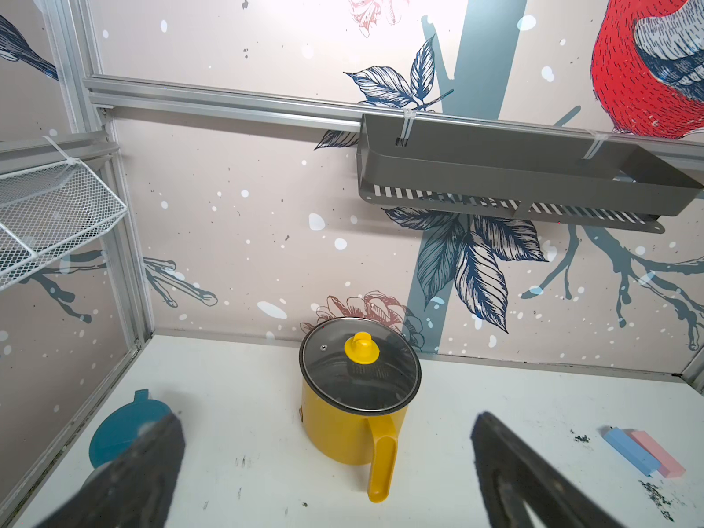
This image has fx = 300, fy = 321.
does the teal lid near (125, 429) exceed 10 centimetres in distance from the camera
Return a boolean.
true
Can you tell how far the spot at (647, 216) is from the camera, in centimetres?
42.8
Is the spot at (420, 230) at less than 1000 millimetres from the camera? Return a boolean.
true
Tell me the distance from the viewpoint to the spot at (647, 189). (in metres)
0.376
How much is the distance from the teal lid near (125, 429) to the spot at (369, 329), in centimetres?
33.8
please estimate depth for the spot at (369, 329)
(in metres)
0.476
